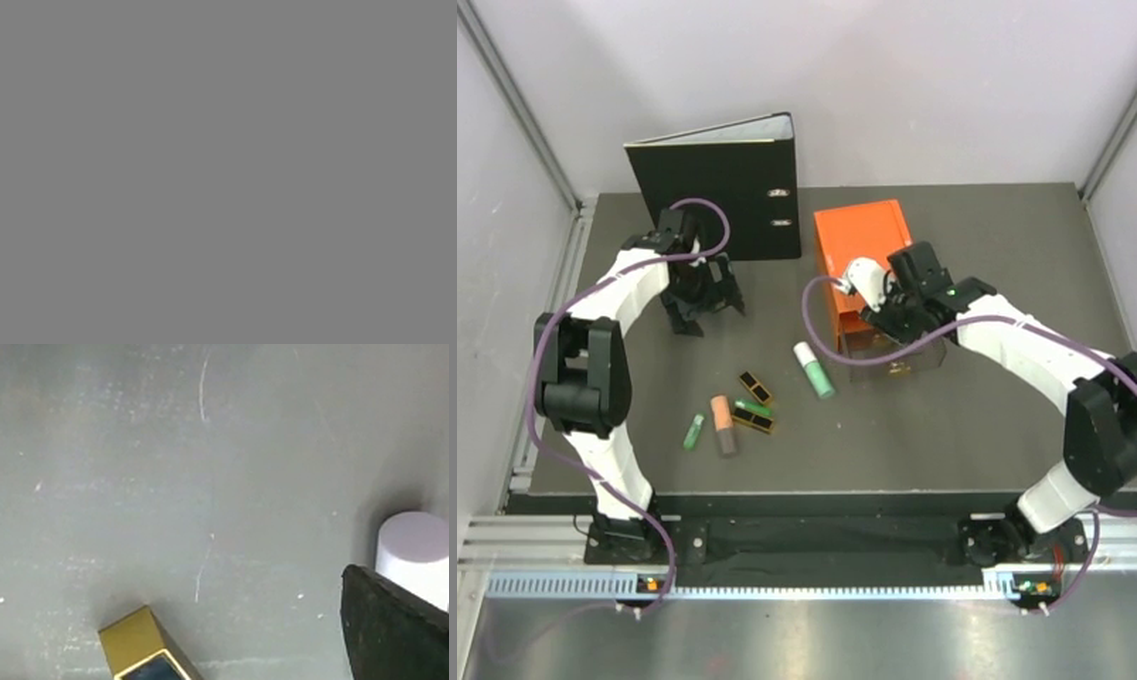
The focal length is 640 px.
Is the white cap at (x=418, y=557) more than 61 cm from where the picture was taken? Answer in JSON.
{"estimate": false}
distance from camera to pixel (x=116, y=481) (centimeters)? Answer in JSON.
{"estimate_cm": 20.7}
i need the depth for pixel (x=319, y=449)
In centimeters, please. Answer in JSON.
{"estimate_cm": 23.4}
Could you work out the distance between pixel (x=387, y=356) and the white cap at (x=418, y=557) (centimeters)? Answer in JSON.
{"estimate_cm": 8.1}
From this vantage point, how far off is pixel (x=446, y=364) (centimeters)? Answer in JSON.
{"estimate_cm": 23.3}
